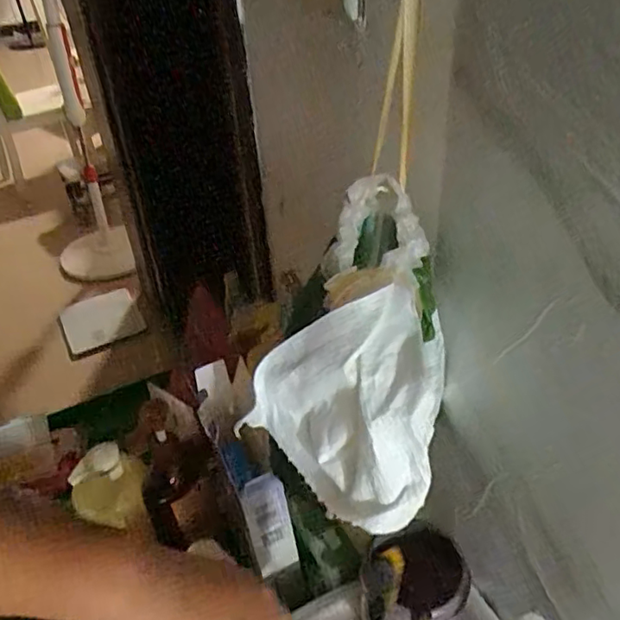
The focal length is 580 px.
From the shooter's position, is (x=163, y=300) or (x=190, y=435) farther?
(x=163, y=300)

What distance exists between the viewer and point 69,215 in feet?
7.99

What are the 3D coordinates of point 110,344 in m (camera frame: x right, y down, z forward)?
(-0.726, 0.127, 2.103)

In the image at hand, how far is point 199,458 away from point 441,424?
251mm

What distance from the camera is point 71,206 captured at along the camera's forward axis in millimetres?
2460

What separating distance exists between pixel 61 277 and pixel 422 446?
7.844 feet

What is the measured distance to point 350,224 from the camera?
38.2cm

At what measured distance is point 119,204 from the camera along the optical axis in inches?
99.71

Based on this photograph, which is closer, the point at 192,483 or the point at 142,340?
the point at 192,483

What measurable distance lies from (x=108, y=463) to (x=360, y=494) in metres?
0.38

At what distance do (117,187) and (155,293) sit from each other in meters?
0.71

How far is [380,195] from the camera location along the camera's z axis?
39.8cm

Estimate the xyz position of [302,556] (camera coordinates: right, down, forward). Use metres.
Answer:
(-0.008, 0.265, 0.624)

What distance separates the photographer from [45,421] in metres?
0.87

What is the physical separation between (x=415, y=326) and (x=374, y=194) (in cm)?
10.2

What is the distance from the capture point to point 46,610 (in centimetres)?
31.8

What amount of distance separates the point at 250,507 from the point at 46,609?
24.9 cm

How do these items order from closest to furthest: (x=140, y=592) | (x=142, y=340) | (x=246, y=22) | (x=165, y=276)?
1. (x=140, y=592)
2. (x=246, y=22)
3. (x=165, y=276)
4. (x=142, y=340)

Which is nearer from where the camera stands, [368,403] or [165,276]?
[368,403]

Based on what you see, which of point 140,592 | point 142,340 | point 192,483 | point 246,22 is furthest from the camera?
point 142,340

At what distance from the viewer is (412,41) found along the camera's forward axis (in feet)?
1.11

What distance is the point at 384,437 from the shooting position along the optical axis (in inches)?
12.95

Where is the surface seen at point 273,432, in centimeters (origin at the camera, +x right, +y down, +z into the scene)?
(-2.6, 8.7, 41.1)
